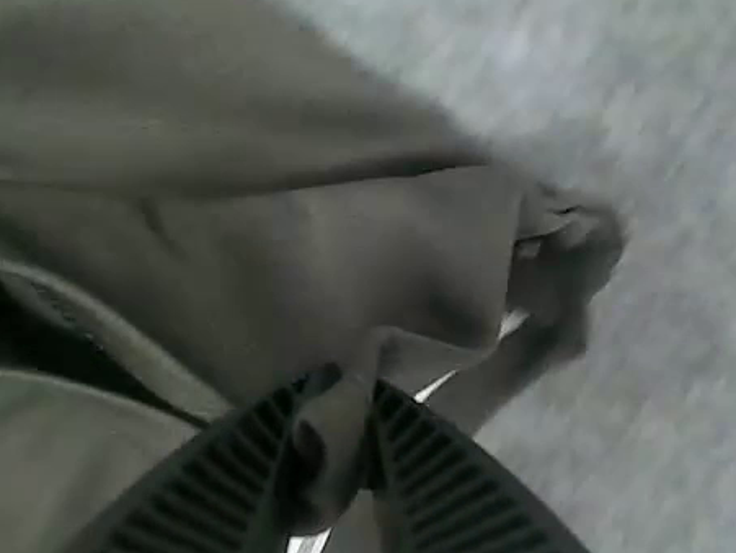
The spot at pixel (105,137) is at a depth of 6.6 inches.
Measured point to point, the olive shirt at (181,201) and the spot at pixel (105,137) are 0.8 inches apart.
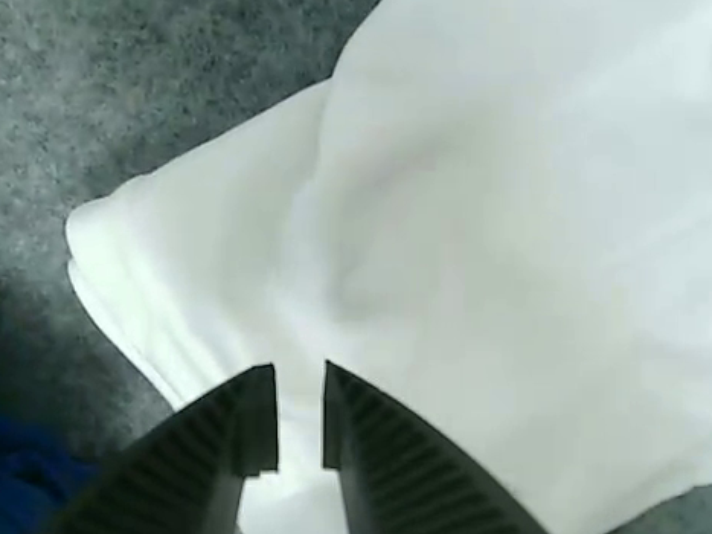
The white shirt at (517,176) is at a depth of 6.3 inches.
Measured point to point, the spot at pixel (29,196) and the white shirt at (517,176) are 4.6 inches apart.
